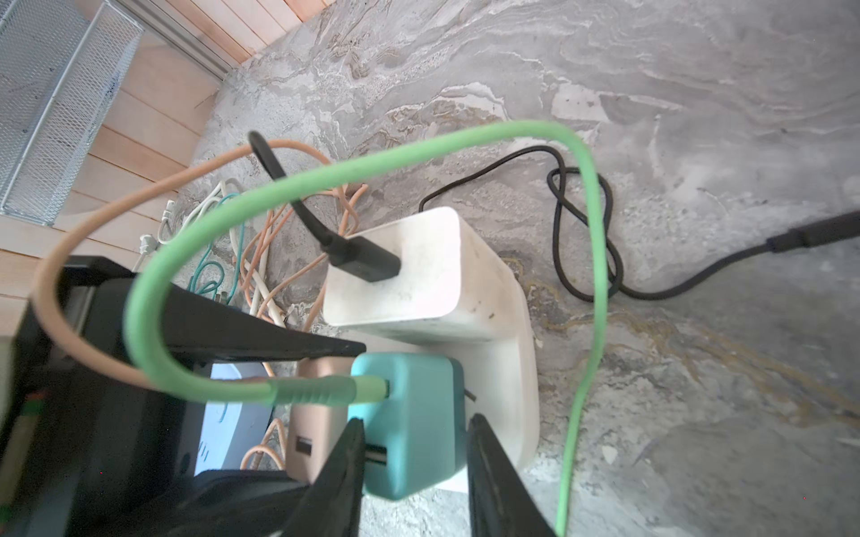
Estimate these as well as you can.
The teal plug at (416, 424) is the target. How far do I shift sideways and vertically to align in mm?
Right 3 mm and up 3 mm.

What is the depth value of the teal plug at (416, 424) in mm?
~94 mm.

